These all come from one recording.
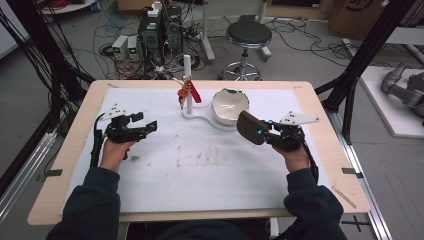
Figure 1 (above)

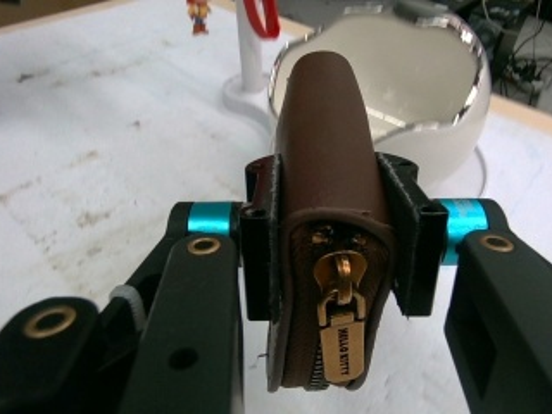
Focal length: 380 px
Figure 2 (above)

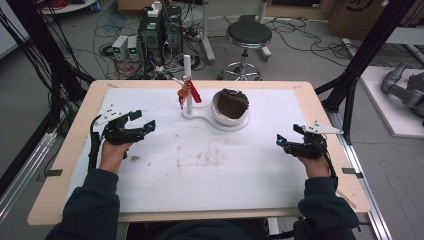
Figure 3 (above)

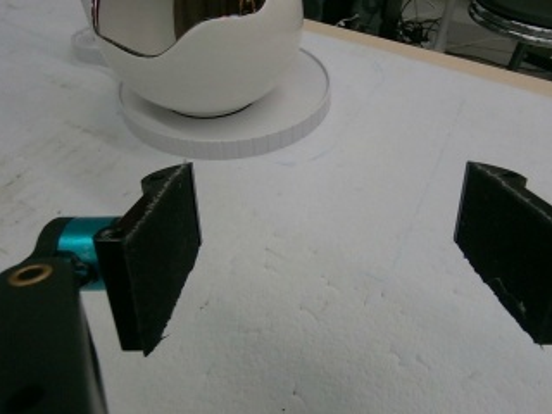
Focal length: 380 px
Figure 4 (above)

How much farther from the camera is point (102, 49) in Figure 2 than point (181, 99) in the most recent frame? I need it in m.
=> 0.228 metres
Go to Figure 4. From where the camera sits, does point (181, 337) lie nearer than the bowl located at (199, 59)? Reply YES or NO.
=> YES
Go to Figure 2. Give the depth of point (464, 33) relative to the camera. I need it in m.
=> Roughly 0.202 metres
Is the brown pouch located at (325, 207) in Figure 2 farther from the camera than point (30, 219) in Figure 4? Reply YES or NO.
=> NO
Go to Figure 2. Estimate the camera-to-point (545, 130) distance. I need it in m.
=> Roughly 0.351 metres
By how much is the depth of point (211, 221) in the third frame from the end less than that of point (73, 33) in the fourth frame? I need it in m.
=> 0.305 metres
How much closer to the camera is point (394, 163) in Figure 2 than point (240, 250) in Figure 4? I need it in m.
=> 0.100 metres
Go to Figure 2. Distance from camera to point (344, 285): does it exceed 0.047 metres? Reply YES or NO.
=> YES
